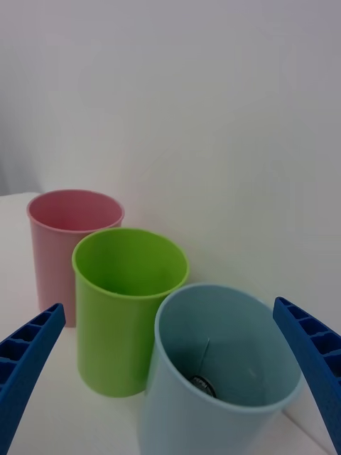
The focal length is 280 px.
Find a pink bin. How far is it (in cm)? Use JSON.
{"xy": [51, 264], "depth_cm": 46.7}
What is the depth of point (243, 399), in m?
0.40
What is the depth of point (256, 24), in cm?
37.1
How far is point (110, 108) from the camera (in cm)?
61.8
